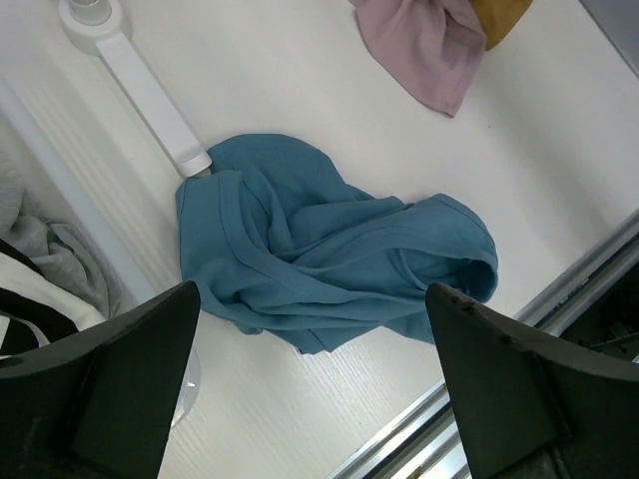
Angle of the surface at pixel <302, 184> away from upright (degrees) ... 69
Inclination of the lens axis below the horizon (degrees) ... 74
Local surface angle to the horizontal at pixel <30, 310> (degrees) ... 35
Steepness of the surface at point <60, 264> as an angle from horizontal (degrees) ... 39
